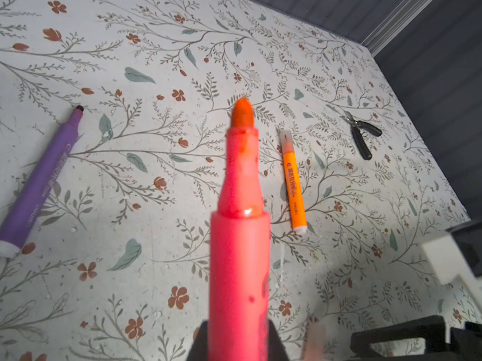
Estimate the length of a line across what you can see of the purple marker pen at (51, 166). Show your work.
True size ≈ 11.7 cm
Endpoints: (0, 256), (83, 112)
Apparent size = √((83 - 0)² + (256 - 112)²) = 166 px
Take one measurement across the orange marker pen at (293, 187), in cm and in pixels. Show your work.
True size ≈ 13.0 cm
Endpoints: (284, 130), (301, 233)
Apparent size = √((301 - 284)² + (233 - 130)²) = 104 px
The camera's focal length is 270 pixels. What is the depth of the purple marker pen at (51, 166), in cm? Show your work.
Distance from the camera = focal length × true size / apparent size = 270 × 11.7 / 166 = 19.0 cm
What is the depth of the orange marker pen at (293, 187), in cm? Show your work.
Distance from the camera = focal length × true size / apparent size = 270 × 13.0 / 104 = 33.8 cm
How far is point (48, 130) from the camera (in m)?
0.22
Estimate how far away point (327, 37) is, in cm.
61.5
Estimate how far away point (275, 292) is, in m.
0.26
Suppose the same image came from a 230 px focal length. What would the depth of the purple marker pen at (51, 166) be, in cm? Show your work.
Distance from the camera = focal length × true size / apparent size = 230 × 11.7 / 166 = 16.2 cm
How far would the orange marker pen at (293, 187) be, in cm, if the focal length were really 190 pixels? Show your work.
Distance from the camera = focal length × true size / apparent size = 190 × 13.0 / 104 = 23.8 cm
